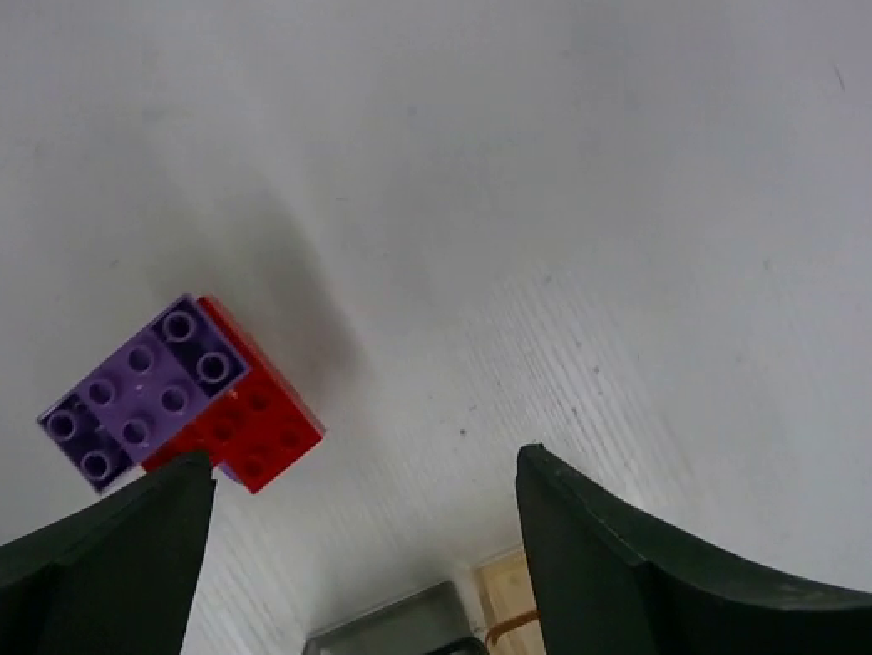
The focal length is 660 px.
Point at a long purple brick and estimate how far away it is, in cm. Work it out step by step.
Pixel: (161, 379)
Endpoints: (69, 457), (218, 331)
Size in pixels = sqrt((218 - 69)**2 + (457 - 331)**2) = 195 px
True size ~ 6.1 cm
Distance = focal length * true size / size in pixels = 660 * 6.1 / 195 = 20.6 cm
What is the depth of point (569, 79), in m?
0.271
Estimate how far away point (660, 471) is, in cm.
28.5
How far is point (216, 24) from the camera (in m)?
0.269
